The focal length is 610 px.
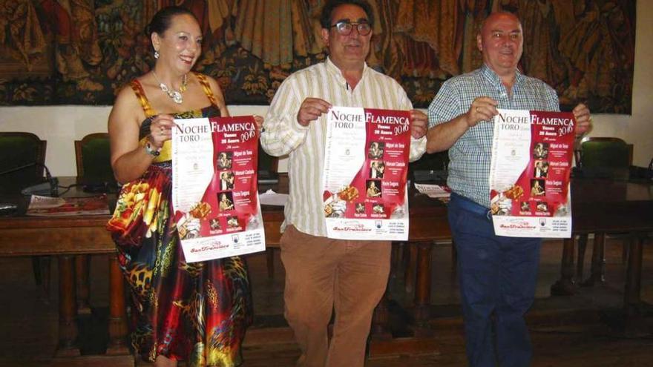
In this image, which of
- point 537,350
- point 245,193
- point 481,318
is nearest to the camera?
point 245,193

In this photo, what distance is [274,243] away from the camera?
283cm

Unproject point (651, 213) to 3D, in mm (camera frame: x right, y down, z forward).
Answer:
(1676, 157, 3162)

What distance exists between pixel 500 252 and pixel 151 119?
1.40 meters

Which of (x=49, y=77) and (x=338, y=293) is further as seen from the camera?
(x=49, y=77)

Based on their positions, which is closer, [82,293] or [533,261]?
[533,261]

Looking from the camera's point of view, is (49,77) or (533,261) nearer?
(533,261)

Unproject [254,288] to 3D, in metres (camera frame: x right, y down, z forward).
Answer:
(-0.51, 0.75, 4.39)

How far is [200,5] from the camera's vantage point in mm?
4973

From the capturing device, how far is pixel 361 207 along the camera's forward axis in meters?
2.15

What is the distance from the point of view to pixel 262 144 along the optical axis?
2234 mm

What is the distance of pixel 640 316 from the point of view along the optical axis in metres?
3.56

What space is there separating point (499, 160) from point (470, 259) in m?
0.42

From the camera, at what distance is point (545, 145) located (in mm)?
2273

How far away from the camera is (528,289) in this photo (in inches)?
95.9

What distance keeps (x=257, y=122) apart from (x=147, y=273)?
0.62m

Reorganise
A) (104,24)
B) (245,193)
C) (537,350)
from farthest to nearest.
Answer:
(104,24) > (537,350) > (245,193)

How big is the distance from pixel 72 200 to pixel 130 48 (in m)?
2.30

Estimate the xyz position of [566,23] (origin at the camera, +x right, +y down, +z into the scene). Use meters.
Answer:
(2.23, -1.49, 5.71)

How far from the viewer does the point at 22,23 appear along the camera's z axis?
471 cm

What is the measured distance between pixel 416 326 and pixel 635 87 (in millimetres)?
4184

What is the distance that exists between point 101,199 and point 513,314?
1943 millimetres

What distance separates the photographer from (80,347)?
2.96 m
